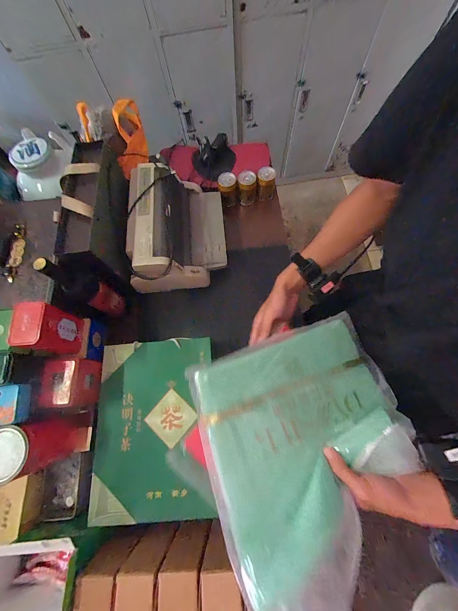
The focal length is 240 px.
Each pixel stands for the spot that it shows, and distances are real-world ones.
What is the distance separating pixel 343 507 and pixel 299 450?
83 millimetres

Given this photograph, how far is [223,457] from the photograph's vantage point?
35.0cm

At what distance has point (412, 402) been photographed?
1.315 ft

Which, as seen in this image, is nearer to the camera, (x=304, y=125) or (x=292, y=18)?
(x=292, y=18)

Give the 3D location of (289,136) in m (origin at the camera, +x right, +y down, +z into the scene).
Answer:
(0.333, -0.921, 1.307)

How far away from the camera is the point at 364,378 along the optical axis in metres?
0.420

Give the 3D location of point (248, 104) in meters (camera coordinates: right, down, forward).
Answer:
(0.094, -0.978, 1.161)

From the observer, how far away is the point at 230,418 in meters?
0.371

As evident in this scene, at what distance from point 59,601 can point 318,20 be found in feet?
5.678

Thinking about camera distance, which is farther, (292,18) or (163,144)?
(163,144)

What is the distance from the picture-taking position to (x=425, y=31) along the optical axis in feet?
3.283

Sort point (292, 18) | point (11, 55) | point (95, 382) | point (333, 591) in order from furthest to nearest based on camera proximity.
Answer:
point (11, 55) > point (292, 18) > point (95, 382) > point (333, 591)

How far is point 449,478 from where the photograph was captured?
331 millimetres

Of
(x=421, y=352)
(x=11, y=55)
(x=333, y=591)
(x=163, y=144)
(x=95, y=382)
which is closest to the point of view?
(x=333, y=591)

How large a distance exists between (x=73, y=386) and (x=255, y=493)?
41.7 centimetres

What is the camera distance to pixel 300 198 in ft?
5.395

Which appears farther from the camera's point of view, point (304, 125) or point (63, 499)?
point (304, 125)

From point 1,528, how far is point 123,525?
243 mm

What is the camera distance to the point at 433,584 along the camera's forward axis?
41.85 inches

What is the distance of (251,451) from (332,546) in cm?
13.8

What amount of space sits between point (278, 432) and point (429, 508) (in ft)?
0.663

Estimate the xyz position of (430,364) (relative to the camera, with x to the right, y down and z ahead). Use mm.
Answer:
(333, 96, 402)

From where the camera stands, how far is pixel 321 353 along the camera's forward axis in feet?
1.363
